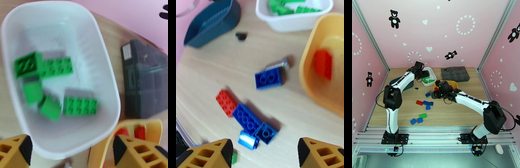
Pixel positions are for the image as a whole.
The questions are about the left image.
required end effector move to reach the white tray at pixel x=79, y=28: right: 2 cm, then up: 7 cm, then forward: 20 cm
